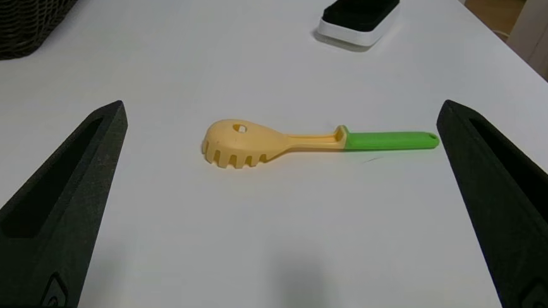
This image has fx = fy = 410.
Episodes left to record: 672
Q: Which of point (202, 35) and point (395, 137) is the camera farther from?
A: point (202, 35)
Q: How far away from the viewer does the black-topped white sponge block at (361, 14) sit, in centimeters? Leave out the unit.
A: 44.2
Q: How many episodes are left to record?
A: There are 672 episodes left to record.
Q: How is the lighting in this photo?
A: Fairly even and soft
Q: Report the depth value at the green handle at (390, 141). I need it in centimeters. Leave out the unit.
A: 31.7
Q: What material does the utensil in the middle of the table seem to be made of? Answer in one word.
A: Plastic
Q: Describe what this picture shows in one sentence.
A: A yellow pasta server with a green handle lies on a white table between two dark gripper fingers, with a black and white object and part of a dark woven basket near the top edge.
